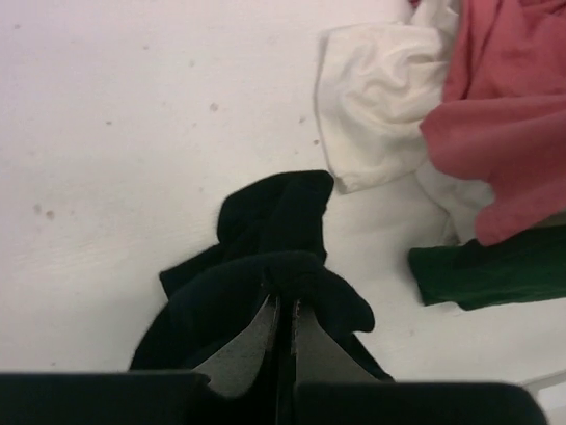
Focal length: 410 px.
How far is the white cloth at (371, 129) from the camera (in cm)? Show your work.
Real span ≈ 17.9 cm
Opposite edges: (360, 188), (393, 24)
Span in the image = sqrt((393 - 360)^2 + (188 - 24)^2) = 167 px
Distance from the camera = focal length * real span / span in the image = 410 * 17.9 / 167 = 43.9 cm
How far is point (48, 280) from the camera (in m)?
0.36
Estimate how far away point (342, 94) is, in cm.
41.3
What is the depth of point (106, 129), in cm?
37.5
